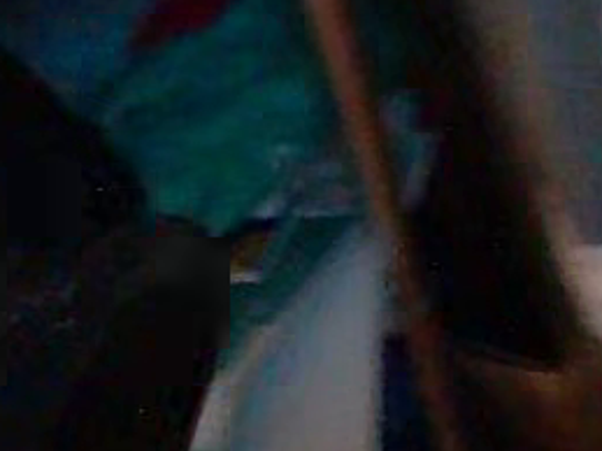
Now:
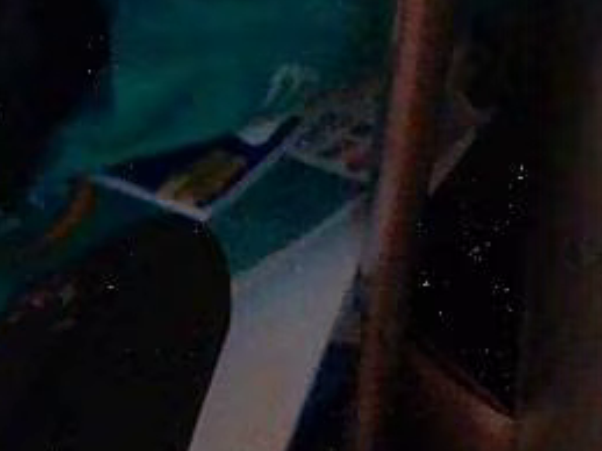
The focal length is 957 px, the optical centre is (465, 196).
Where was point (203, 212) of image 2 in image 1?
[255, 274]
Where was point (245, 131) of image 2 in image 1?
[263, 209]
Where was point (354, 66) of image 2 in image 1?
[319, 131]
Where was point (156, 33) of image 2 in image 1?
[170, 161]
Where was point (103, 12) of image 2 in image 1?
[126, 164]
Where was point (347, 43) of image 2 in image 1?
[307, 115]
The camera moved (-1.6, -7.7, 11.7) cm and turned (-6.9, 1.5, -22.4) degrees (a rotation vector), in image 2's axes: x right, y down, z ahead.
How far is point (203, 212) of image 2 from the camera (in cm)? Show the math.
In image 1: (255, 274)
Lens distortion: small
Corrected for the turn = (255, 274) rotated by (6.9, -1.5, 22.4) degrees = (237, 70)
Disparity in y = 70 − 212 = -142 px
Pixels from centre = 70 − 196 = -126 px
Depth = (focal length × move down − pixels from centre × move ahead) / disparity = (957 × (-7.7) − (-126) × 11.7) / (-142) = (-7368.9 − (-1474.2)) / (-142) = -5894.7 / (-142) = 41.5 cm
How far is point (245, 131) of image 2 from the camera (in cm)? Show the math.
In image 1: (263, 209)
Lens distortion: small
Corrected for the turn = (263, 209) rotated by (6.9, -1.5, 22.4) degrees = (268, 12)
Disparity in y = 12 − 131 = -119 px
Pixels from centre = 12 − 196 = -184 px
Depth = (focal length × move down − pixels from centre × move ahead) / disparity = (957 × (-7.7) − (-184) × 11.7) / (-119) = (-7368.9 − (-2152.8)) / (-119) = -5216.1 / (-119) = 43.8 cm
